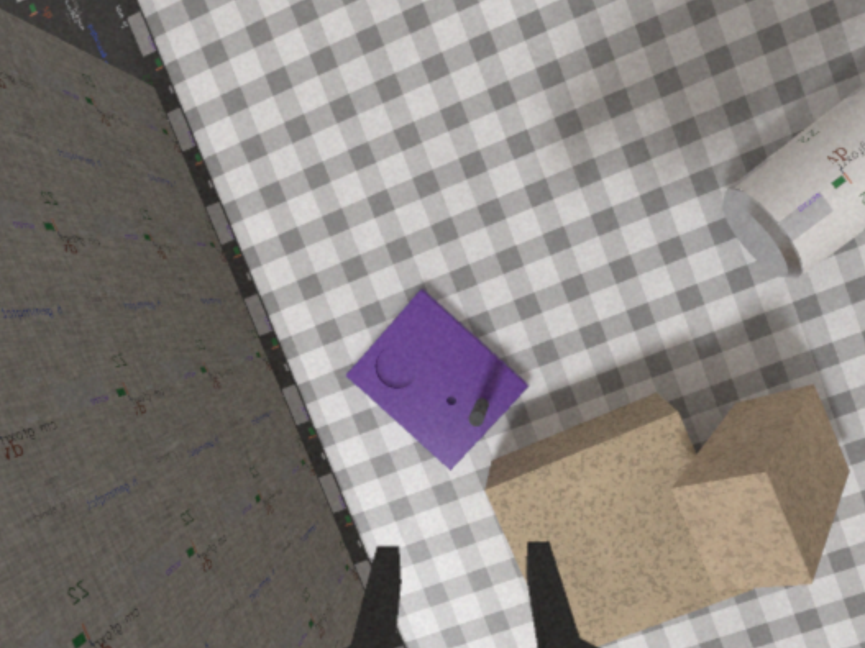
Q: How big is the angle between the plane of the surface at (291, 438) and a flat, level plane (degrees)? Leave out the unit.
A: 89
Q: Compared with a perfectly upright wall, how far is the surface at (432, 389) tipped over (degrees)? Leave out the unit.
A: 90
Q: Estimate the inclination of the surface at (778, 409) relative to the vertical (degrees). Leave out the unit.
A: 0
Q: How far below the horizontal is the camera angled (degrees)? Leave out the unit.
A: 81
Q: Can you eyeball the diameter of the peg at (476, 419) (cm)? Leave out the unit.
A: 0.7
